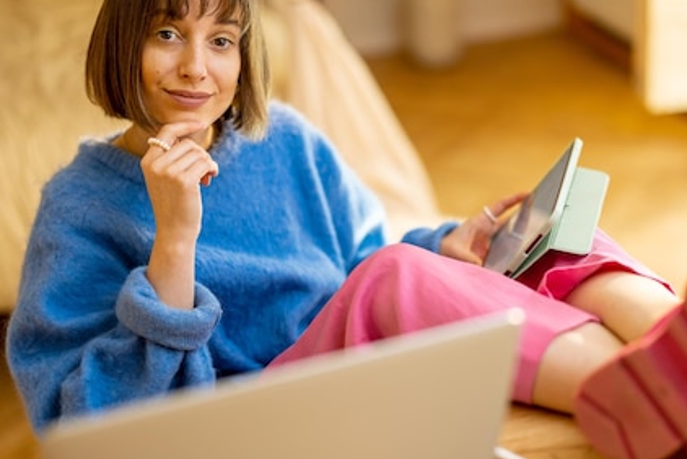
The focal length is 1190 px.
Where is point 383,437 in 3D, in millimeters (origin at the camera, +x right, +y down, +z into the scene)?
(29, 153, 877)

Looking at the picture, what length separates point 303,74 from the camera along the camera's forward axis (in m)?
2.51

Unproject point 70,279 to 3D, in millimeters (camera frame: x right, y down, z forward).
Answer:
(-291, 53, 1290)

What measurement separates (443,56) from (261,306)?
2.36m

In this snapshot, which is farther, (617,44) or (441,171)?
(617,44)

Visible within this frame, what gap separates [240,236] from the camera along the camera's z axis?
1.44 meters

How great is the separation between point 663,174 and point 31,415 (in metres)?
1.91

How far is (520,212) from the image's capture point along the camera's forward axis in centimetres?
144

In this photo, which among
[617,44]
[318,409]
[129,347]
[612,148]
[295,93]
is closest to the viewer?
[318,409]

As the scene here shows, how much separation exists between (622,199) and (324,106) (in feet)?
2.35

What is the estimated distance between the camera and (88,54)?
1.35m

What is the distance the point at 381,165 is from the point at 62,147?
721 millimetres

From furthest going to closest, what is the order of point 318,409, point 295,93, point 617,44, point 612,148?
point 617,44 → point 612,148 → point 295,93 → point 318,409

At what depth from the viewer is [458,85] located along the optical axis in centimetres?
353

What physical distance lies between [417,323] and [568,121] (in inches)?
83.1

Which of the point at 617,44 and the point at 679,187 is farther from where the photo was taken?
the point at 617,44

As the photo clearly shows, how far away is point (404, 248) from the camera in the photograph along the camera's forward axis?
120 centimetres

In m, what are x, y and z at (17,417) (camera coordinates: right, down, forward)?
(-0.58, 0.33, 2.13)

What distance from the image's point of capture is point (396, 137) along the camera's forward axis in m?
2.58

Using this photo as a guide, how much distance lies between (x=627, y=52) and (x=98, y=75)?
246cm

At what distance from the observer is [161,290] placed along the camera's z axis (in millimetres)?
1222

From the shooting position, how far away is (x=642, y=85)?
9.11 feet

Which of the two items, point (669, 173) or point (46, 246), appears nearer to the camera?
point (46, 246)
